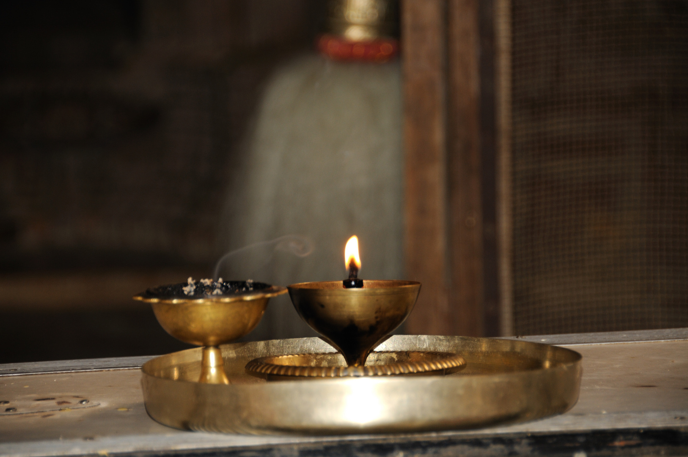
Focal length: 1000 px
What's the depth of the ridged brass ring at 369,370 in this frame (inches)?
Around 22.0 in

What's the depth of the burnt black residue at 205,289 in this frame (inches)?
Around 23.3 in

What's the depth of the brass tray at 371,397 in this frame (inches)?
Around 19.9 in

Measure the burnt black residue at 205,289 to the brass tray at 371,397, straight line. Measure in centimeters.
Around 13.7 cm

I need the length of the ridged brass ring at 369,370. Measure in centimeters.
Around 12.8 cm

